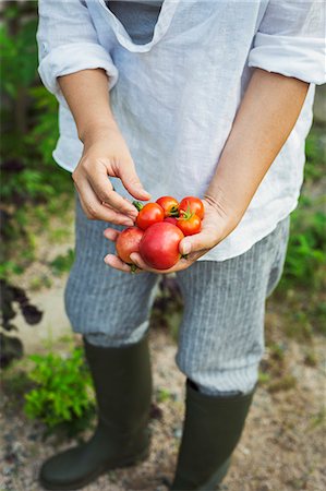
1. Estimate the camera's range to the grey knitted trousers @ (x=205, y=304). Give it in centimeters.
About 185.4 centimeters.
